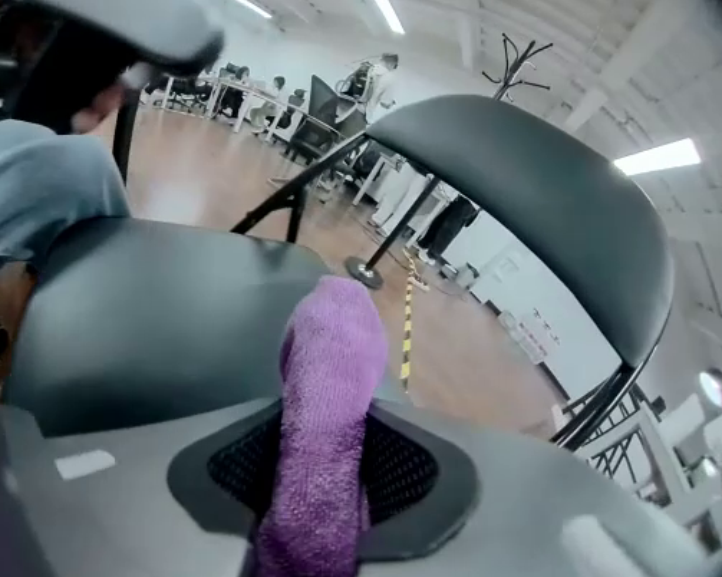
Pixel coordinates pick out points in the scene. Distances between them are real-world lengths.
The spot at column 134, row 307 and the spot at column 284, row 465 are 17.8 centimetres apart.
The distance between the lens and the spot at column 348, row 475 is 6.9 centimetres.
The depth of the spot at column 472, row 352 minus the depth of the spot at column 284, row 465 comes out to 152.6 centimetres.
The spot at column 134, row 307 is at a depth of 12.3 centimetres.
